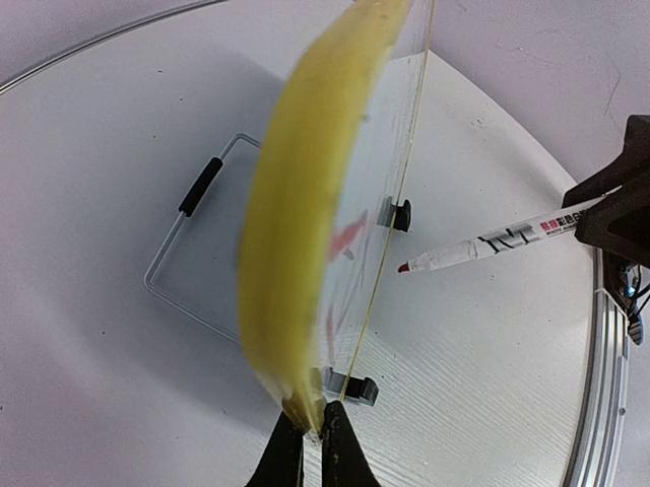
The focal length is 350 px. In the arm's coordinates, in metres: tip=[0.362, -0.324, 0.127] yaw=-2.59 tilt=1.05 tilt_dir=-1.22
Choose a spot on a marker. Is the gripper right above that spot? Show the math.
Marker: pixel (522, 233)
Where the gripper would land: (252, 421)
Offset right in the image: about 0.081 m
Offset up in the image: about 0.063 m
Image right, in the arm's axes = (cos(yaw), sin(yaw)) = (cos(-2.59), sin(-2.59)) = (-0.852, -0.524)
Image up, in the arm's axes = (-sin(yaw), cos(yaw)) = (0.524, -0.852)
Move = offset right * image right + offset up * image up = 0.081 * (-0.852, -0.524) + 0.063 * (0.524, -0.852) = (-0.036, -0.096) m
New position = tip + move = (0.362, -0.324) + (-0.036, -0.096) = (0.326, -0.420) m
Distance to move = sqrt((-0.036)^2 + (-0.096)^2) = 0.103 m
Lined up (within 0.02 m)? 0.103 >= 0.02, so no
